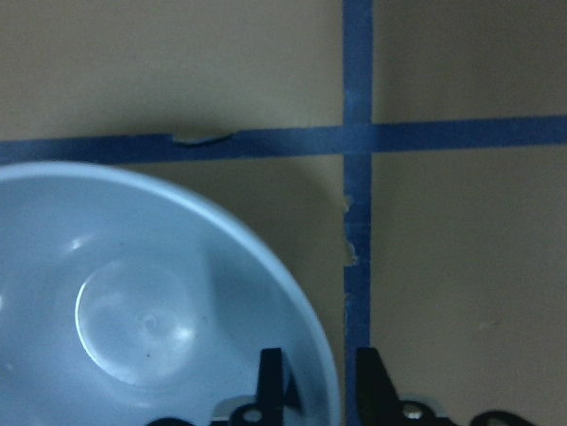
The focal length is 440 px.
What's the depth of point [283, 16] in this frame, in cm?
14.9 centimeters
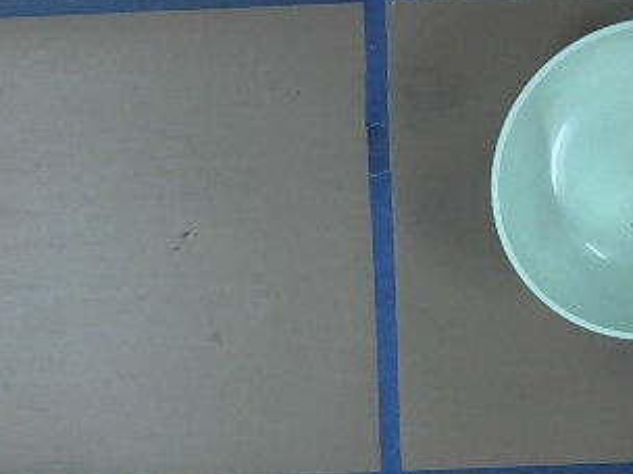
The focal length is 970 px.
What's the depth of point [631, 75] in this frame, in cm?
41.9 centimeters
